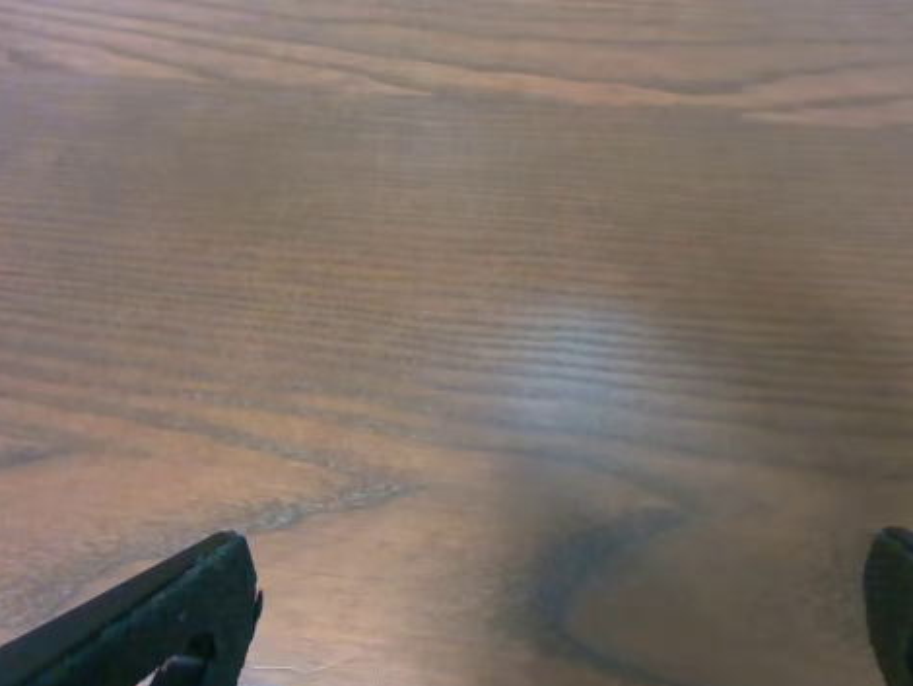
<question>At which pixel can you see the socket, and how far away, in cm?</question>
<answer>The camera can't see the socket from here.</answer>
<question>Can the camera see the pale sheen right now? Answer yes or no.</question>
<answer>Yes.</answer>
